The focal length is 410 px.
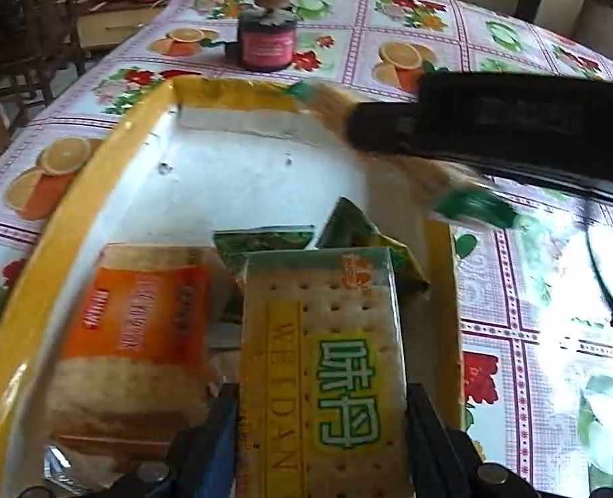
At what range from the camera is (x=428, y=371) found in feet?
0.569

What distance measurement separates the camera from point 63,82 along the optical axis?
5.390 feet

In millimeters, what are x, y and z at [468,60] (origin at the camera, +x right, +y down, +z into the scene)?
(177, -215, 402)

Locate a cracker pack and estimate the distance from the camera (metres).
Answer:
[325, 387], 0.104 metres

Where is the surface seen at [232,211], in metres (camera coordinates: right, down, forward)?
(-0.044, -0.023, 0.244)

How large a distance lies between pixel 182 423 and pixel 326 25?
450 millimetres

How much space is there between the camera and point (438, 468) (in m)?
0.075

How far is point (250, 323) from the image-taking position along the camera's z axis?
117mm

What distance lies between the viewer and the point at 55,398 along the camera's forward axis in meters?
0.121

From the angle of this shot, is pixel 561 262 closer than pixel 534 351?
No

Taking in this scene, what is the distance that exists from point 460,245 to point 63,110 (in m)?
0.341

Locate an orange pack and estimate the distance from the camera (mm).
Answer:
(137,334), 146 mm

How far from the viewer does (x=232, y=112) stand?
0.281 metres

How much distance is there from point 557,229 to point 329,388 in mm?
249

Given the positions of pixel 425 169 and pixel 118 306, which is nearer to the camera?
pixel 425 169

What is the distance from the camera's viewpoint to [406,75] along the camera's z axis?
1.277ft

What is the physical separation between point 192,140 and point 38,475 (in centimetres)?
23.3

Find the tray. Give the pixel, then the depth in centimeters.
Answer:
(10,320), 13.7 centimeters

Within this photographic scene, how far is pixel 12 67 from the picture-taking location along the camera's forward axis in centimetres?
108.6

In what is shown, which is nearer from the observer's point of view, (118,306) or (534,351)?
(118,306)
